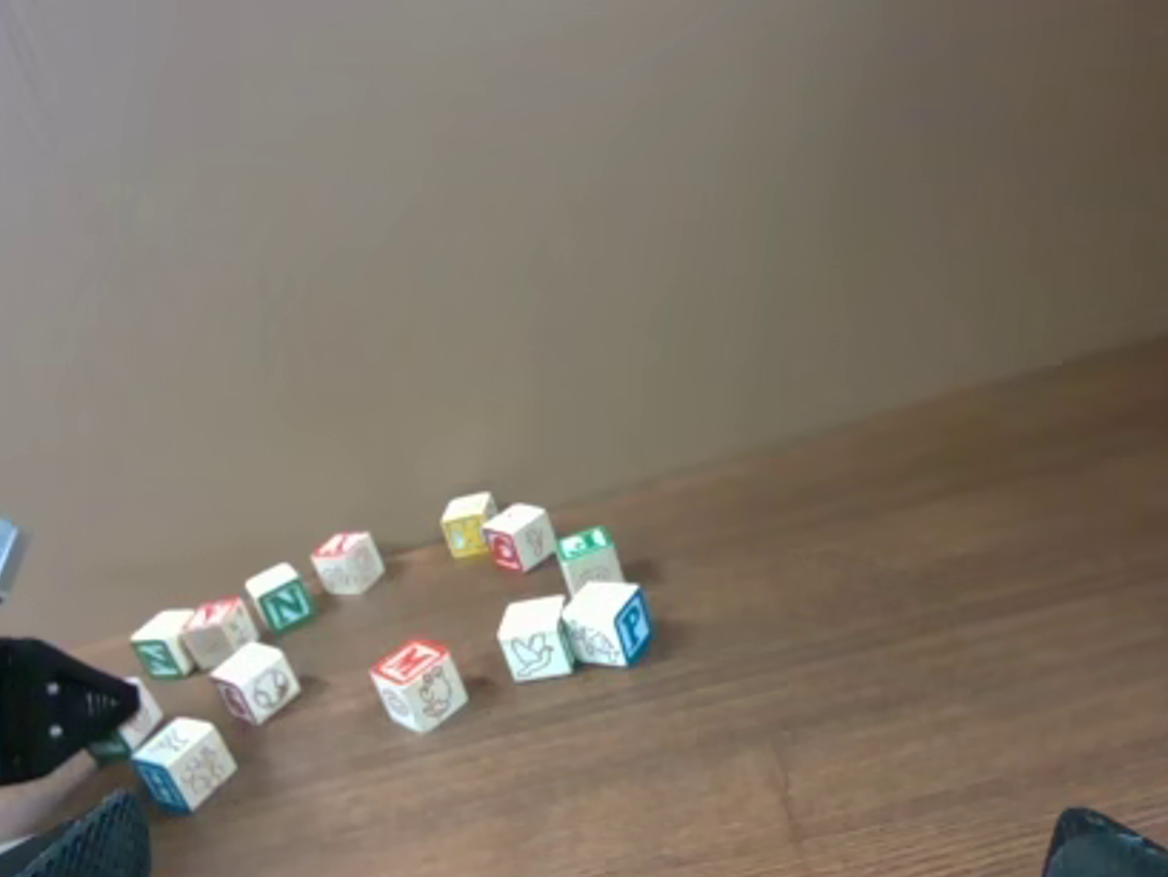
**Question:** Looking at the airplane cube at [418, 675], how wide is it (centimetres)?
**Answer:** 3.9 centimetres

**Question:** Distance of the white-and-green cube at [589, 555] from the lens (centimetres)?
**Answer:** 50.1 centimetres

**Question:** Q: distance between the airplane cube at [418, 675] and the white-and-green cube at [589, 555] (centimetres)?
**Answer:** 11.6 centimetres

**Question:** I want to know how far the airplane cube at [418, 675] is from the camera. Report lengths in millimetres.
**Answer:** 437 millimetres

